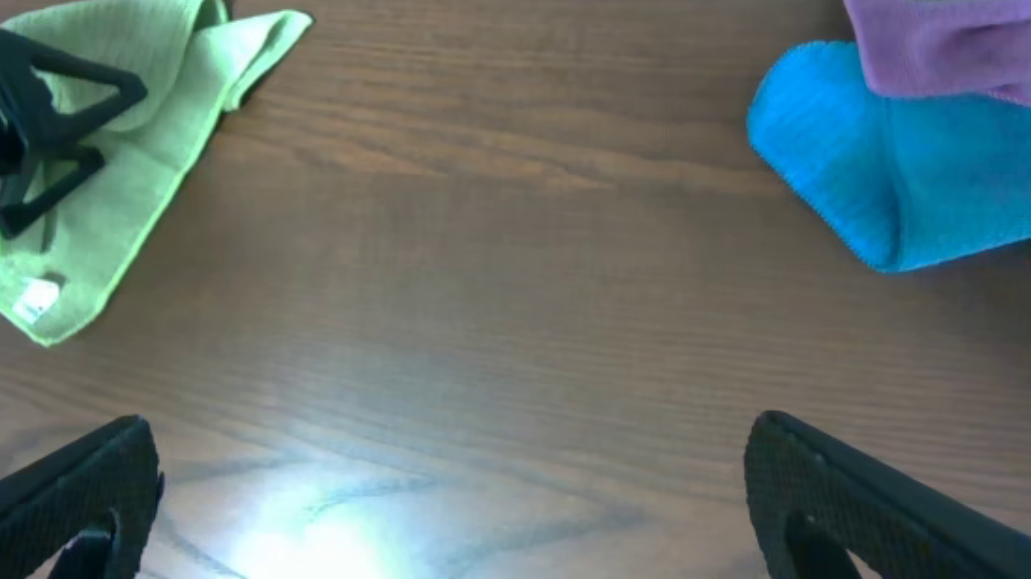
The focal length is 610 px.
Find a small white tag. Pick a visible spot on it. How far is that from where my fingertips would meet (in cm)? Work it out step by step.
Where the fingertips would meet: at (441, 462), depth ≈ 9.5 cm
Small white tag: at (42, 291), depth ≈ 41.4 cm
Forward = object depth - fingertip depth = 41.4 - 9.5 = 31.9 cm
Right of the fingertips ≈ -27.4 cm
Down from the fingertips ≈ 0.1 cm
Total distance = √(forward² + right² + down²) = √(31.9² + (-27.4)² + 0.1²) = 42.1 cm
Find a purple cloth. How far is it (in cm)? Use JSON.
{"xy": [949, 45], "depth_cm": 30.6}
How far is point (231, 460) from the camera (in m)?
0.37
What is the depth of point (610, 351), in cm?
34.3
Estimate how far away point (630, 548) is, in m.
0.32
